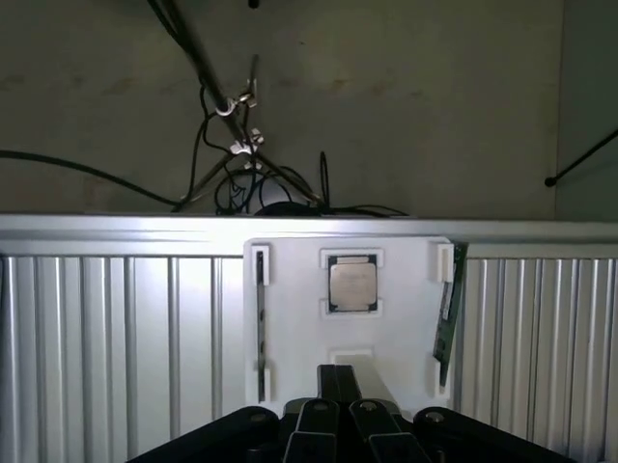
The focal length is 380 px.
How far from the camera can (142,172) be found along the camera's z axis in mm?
1175

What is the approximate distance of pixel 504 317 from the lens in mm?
382

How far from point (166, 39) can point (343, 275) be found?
116.1 centimetres

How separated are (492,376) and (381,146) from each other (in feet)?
3.148

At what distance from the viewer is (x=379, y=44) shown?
1.235 m

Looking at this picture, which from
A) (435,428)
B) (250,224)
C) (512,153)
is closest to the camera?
(435,428)

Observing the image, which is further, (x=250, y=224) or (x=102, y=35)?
(x=102, y=35)

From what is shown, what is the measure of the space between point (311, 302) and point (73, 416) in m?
0.247

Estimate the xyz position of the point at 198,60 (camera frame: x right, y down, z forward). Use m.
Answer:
(-0.098, -0.157, 0.338)

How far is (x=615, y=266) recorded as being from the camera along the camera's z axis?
39.1 centimetres

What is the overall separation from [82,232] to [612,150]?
1326mm

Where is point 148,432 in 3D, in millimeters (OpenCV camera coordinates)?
(-152, 187, 358)

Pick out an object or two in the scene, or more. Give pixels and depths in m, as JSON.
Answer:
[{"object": "square silver processor", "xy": [352, 284], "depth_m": 0.346}, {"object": "ram", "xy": [445, 306], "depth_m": 0.356}, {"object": "white holder", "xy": [405, 339], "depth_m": 0.366}]

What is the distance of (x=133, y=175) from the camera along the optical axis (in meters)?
1.172

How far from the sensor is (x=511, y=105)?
127.9 cm

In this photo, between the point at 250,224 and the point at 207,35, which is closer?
the point at 250,224

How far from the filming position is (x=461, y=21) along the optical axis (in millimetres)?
1261

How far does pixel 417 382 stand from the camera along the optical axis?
370mm
